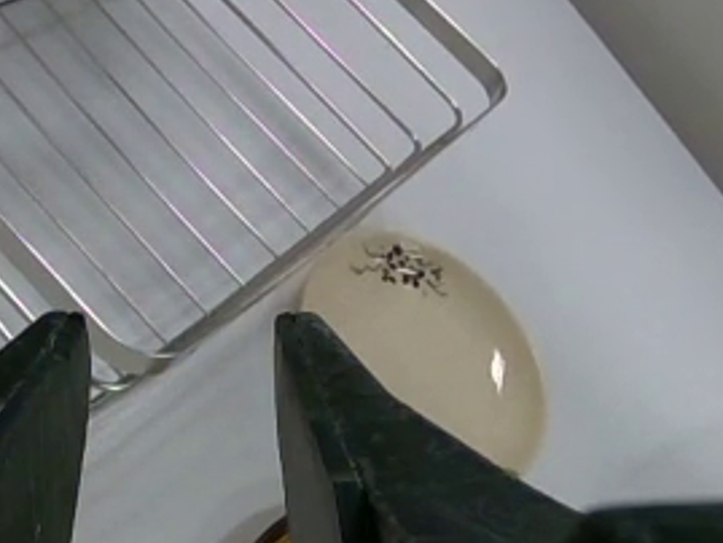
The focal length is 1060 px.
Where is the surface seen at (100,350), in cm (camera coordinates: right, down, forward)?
(-9.1, 2.8, 36.1)

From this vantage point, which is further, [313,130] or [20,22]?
[313,130]

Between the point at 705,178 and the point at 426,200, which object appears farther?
the point at 705,178

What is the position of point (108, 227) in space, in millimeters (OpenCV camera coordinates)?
(-126, -22, 510)

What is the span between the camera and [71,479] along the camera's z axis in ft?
0.440

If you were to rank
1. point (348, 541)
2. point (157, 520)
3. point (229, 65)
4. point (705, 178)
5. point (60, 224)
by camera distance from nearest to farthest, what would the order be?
1. point (348, 541)
2. point (157, 520)
3. point (60, 224)
4. point (229, 65)
5. point (705, 178)

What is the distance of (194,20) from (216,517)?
316mm

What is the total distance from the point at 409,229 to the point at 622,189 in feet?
0.734

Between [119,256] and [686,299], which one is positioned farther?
[686,299]

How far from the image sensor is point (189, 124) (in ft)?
1.907

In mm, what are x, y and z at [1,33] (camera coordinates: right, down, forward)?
(-193, -128, 539)

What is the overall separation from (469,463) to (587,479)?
52.5 cm

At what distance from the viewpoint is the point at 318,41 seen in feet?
2.203

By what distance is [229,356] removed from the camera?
0.510 meters

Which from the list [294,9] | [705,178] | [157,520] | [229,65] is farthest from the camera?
[705,178]

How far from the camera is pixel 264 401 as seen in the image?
0.507 m

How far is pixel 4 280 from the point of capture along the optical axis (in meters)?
0.459

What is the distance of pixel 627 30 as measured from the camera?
0.932 m

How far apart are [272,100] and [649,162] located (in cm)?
33.7

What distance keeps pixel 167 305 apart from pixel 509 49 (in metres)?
0.416

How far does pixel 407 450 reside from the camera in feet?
0.310

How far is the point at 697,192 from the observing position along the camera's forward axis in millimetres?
846

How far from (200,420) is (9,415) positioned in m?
0.389
